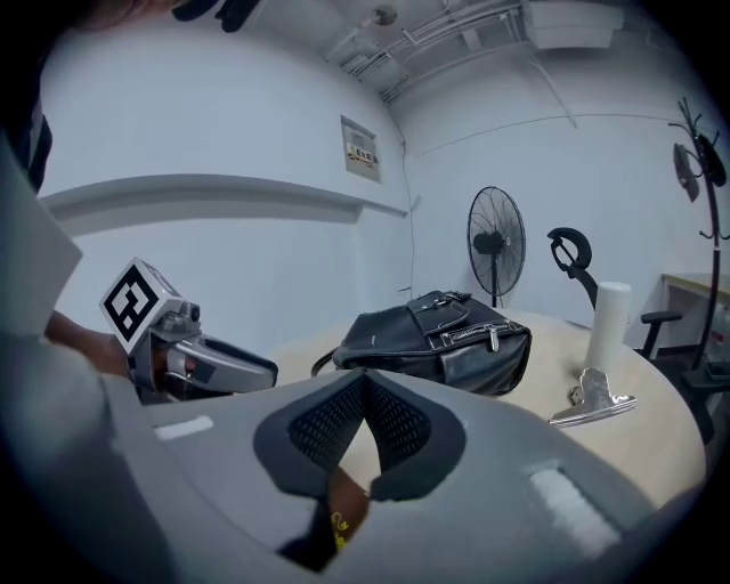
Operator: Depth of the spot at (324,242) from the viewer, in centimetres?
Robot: approx. 113.5 cm
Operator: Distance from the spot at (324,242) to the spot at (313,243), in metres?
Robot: approx. 0.088 m
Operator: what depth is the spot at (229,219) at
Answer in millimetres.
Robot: approx. 713 mm
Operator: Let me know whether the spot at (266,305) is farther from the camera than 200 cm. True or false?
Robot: false
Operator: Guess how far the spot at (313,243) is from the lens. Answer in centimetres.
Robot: approx. 107.5 cm
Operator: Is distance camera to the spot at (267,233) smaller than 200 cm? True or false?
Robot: true
